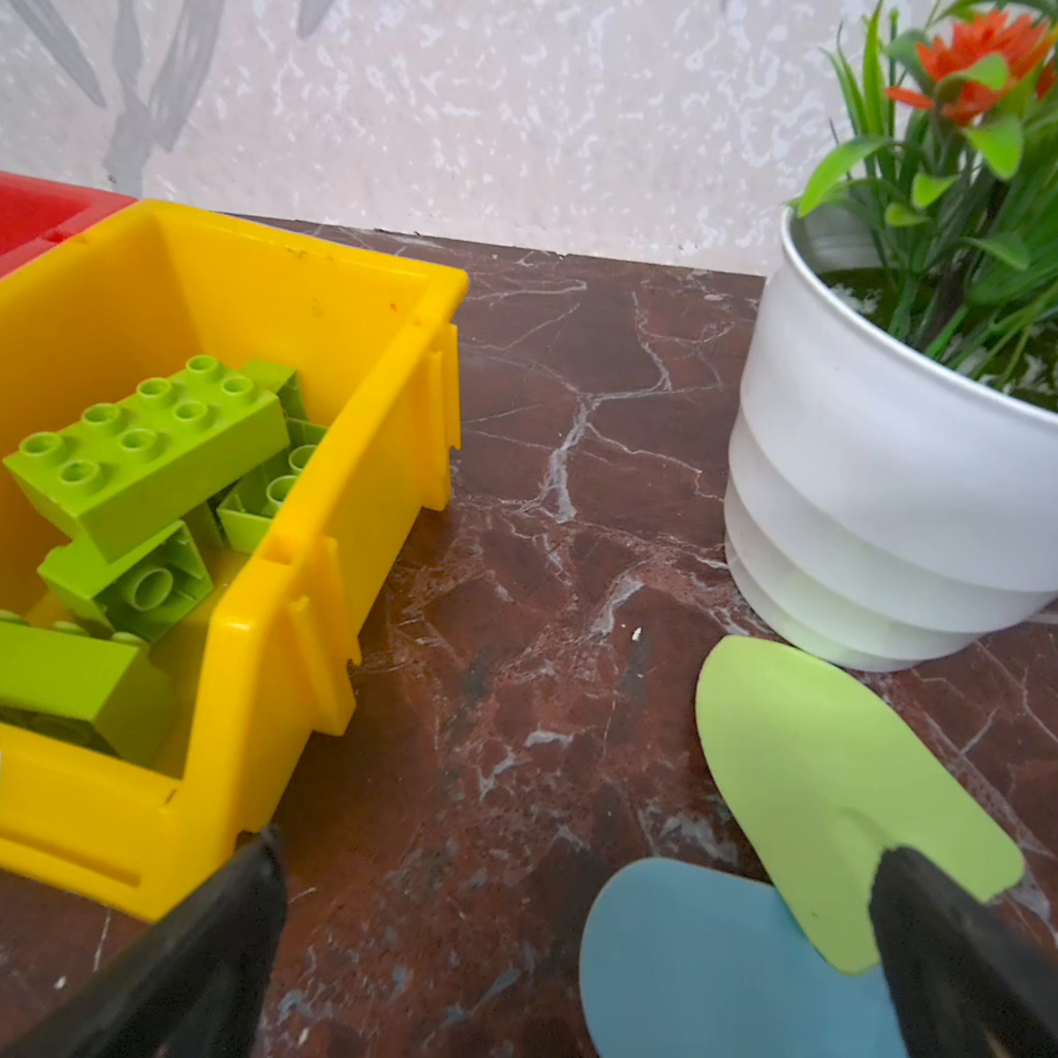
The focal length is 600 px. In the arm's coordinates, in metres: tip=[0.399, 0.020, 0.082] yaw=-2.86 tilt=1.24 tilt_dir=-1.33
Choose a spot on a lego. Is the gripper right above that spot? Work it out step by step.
Lego: pixel (112, 475)
Going straight down, the gripper lands at: (534, 973)
Gap right in the image ~ -0.117 m
Gap up in the image ~ 0.091 m
Image right, in the arm's axes = (cos(yaw), sin(yaw)) = (cos(-2.86), sin(-2.86)) = (-0.961, -0.278)
Image up, in the arm's axes = (-sin(yaw), cos(yaw)) = (0.278, -0.961)
Move = gap right * image right + gap up * image up = -0.117 * (-0.961, -0.278) + 0.091 * (0.278, -0.961) = (0.138, -0.055) m
New position = tip + move = (0.399, 0.020) + (0.138, -0.055) = (0.537, -0.035) m
Length of the move = sqrt(0.138**2 + (-0.055)**2) = 0.149 m
Lined up (within 0.02 m)? 0.149 >= 0.02, so no
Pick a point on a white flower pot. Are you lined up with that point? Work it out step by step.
White flower pot: pixel (923, 504)
Going straight down, the gripper lands at: (534, 973)
Gap right in the image ~ 0.088 m
Gap up in the image ~ 0.074 m
Image right, in the arm's axes = (cos(yaw), sin(yaw)) = (cos(-2.86), sin(-2.86)) = (-0.961, -0.278)
Image up, in the arm's axes = (-sin(yaw), cos(yaw)) = (0.278, -0.961)
Move = gap right * image right + gap up * image up = 0.088 * (-0.961, -0.278) + 0.074 * (0.278, -0.961) = (-0.064, -0.096) m
New position = tip + move = (0.399, 0.020) + (-0.064, -0.096) = (0.335, -0.076) m
Length of the move = sqrt((-0.064)**2 + (-0.096)**2) = 0.115 m
Lined up (within 0.02 m)? 0.115 >= 0.02, so no
